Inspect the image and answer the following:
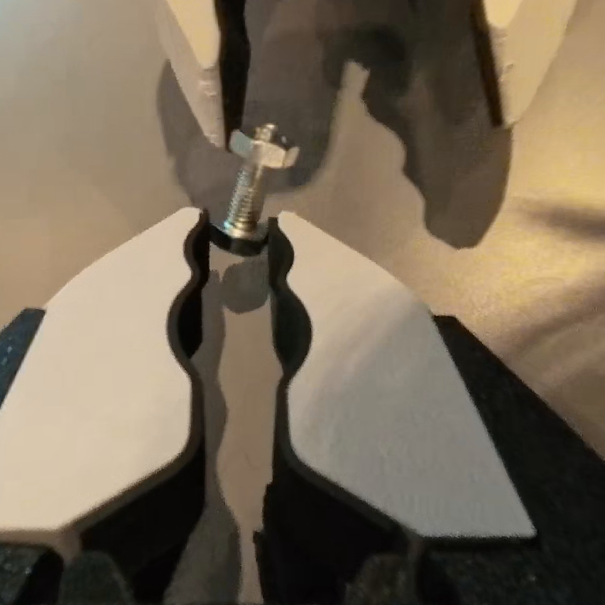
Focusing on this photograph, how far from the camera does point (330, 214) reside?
158 mm

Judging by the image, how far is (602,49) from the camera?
15.5cm

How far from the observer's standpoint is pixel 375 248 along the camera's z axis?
15.3 centimetres

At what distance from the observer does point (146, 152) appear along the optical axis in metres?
0.179

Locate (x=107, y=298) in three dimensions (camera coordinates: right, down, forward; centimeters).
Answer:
(-3.4, -0.1, 9.5)

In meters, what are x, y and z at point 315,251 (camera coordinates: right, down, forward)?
(0.002, -0.011, 0.112)

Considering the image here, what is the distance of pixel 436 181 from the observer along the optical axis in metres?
0.155

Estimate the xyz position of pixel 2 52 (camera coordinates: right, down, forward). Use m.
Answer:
(-0.120, -0.100, 0.208)

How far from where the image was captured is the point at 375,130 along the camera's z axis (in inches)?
6.42

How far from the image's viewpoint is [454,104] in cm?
16.0

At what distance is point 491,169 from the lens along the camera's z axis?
15.3 cm

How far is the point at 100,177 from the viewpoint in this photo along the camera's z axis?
18.0 cm
